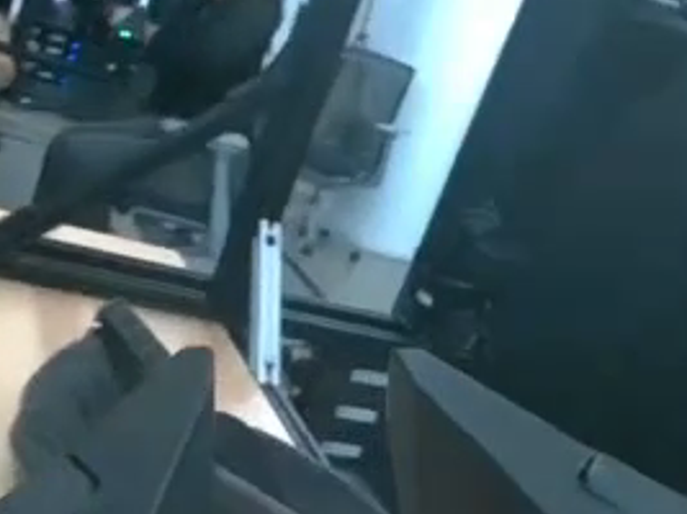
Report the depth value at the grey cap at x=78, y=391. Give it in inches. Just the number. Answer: 18.4
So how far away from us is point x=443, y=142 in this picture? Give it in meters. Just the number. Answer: 3.813
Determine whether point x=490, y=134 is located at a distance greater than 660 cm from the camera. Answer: No
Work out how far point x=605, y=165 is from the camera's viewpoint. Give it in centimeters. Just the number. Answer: 259.6
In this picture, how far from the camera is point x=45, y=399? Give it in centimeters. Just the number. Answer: 45.3
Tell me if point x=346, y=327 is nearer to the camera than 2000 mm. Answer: Yes
